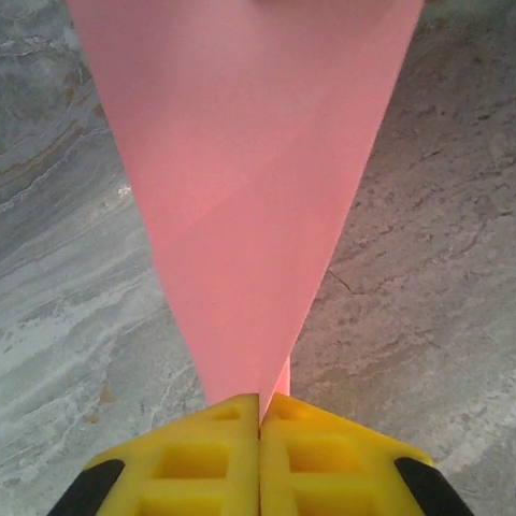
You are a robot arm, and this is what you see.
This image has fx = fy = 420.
Operator: Could you tell me how far to the left or right the pointed paper plane seen at <244, 106> is from the fingers (cm)? Number only. Count left as positive.
Robot: 0.4
Operator: Up or down relative to the camera picture to get the arm pointing at the pointed paper plane seen at <244, 106>?
Robot: up
Operator: How far forward must the end effector still travel before its fingertips draw level with the pointed paper plane seen at <244, 106> (cm)? Number only.
Robot: 6.2
